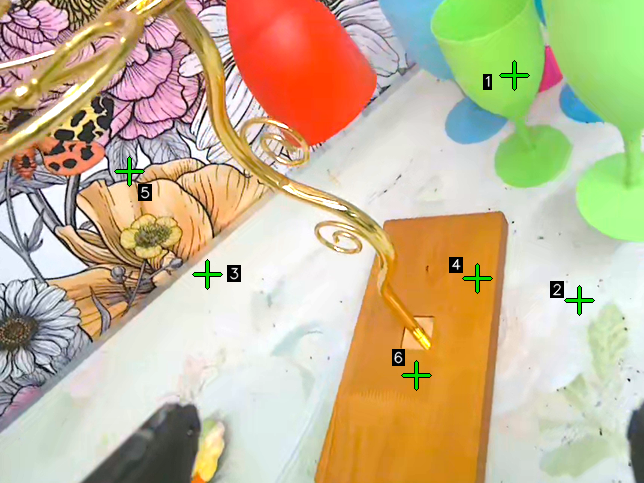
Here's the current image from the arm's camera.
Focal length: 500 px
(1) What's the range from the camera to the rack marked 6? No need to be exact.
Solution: 39 centimeters
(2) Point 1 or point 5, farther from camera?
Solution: point 5
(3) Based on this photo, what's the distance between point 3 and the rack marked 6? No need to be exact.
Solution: 32 centimeters
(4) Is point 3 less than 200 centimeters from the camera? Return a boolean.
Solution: true
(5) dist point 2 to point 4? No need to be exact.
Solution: 8 centimeters
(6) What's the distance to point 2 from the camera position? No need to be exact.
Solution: 37 centimeters
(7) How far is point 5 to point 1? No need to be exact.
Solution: 44 centimeters
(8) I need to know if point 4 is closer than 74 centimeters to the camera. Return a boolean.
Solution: true
